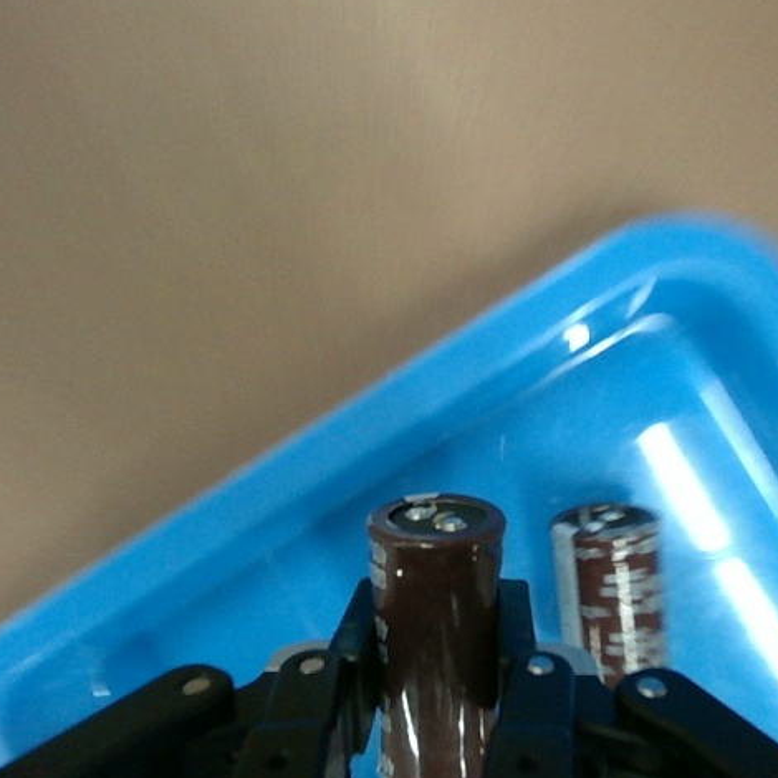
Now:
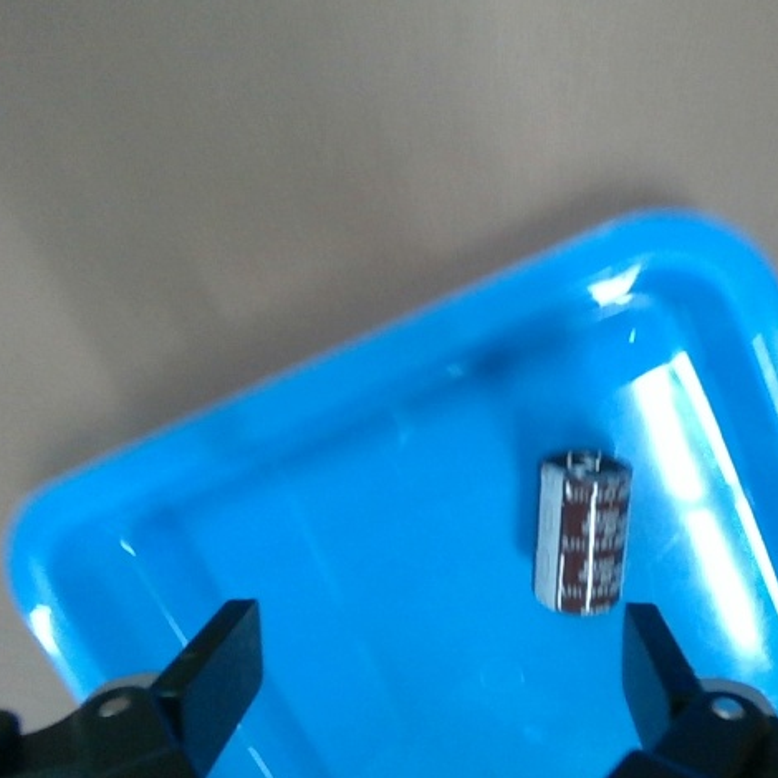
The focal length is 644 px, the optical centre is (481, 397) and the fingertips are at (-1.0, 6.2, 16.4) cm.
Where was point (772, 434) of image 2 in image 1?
out of view
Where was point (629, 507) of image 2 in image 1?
[662, 562]
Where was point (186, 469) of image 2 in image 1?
[164, 584]
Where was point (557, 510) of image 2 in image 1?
[571, 575]
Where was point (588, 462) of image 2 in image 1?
[608, 517]
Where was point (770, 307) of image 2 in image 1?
out of view
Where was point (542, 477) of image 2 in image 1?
[553, 540]
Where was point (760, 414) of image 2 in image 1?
out of view
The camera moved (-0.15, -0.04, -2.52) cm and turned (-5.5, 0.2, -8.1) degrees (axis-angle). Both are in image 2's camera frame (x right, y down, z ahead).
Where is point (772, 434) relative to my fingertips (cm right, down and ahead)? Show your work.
Match in image 1: out of view, so can't triangulate
Estimated depth ≈ 18.9 cm
Right of the camera = (x − centre x) × depth ÷ focal length = (772 − 481) × 18.9 ÷ 644 = 8.5 cm
Down from the camera = (y − centre y) × depth ÷ focal length = (434 − 397) × 18.9 ÷ 644 = 1.1 cm
From the fingertips = (right, down, depth) − fingertips = (8.5, 1.1, 18.9) − (-1.0, 6.2, 16.4) = (9.5, -5.1, 2.5) cm
Between the fingers? no
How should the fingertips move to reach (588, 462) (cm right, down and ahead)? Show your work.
Match in image 1: (608, 517)
Lens distortion: small
Corrected for the turn = (608, 517) rotated by (5.5, -0.2, 8.1) degrees = (590, 470)
Shift in y = 470 − 462 = 8 px, too small to triangulate
Estimated depth ≈ 21.1 cm
Right of the camera = (x − centre x) × depth ÷ focal length = (588 − 481) × 21.1 ÷ 644 = 3.5 cm
Down from the camera = (y − centre y) × depth ÷ focal length = (462 − 397) × 21.1 ÷ 644 = 2.1 cm
From the fingertips = (right, down, depth) − fingertips = (3.5, 2.1, 21.1) − (-1.0, 6.2, 16.4) = (4.5, -4.1, 4.7) cm
Between the fingers? no
